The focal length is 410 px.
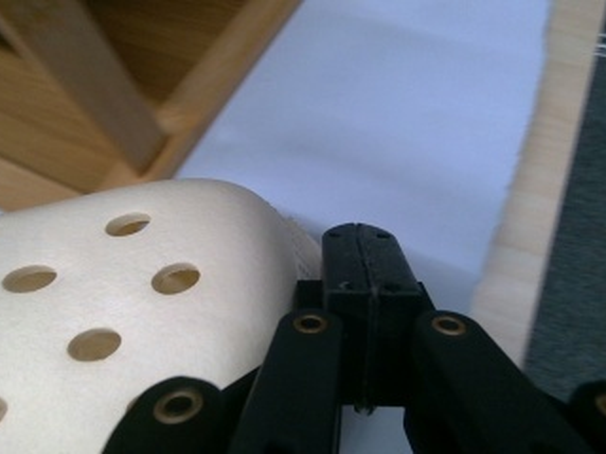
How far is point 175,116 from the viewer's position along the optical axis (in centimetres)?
18.1

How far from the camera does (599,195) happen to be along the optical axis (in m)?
0.83

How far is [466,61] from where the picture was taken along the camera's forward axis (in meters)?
0.19

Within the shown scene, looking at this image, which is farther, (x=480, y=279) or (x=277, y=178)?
(x=277, y=178)

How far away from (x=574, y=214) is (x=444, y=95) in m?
0.81

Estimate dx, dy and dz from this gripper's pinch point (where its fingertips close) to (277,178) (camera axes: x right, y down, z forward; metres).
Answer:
(-0.022, -0.026, 0.058)

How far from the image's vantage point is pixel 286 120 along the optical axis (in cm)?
18.3

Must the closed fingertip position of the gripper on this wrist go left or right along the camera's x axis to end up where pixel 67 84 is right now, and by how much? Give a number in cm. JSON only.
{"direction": "left", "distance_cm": 8.2}

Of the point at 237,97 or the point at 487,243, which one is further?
the point at 237,97

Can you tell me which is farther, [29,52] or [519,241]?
[519,241]

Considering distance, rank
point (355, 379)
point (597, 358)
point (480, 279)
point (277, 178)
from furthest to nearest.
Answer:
point (597, 358) > point (277, 178) > point (480, 279) > point (355, 379)

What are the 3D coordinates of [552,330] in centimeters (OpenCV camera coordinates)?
(45.6, 18.9, 73.8)

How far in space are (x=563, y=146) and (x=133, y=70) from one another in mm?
204

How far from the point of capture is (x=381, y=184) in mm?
164

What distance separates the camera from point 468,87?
180mm

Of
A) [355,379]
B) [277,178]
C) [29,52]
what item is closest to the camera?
[355,379]

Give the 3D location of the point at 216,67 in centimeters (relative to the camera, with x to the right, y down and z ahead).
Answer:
(-4.0, -7.4, 19.1)

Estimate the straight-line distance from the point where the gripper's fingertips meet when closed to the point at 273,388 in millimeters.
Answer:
61

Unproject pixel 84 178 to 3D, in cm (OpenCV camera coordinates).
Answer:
(-9.3, -2.0, 17.6)

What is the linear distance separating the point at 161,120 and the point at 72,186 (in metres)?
0.05

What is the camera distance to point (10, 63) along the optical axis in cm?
21.5

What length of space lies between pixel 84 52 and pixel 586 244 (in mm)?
915

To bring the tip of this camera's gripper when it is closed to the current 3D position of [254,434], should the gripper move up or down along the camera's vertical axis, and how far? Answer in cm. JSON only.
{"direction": "down", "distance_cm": 1.8}

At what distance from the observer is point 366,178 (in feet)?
0.54

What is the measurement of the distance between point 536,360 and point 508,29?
70.5cm

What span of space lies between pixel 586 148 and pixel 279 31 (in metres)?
0.92

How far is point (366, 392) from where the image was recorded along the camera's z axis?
0.08m
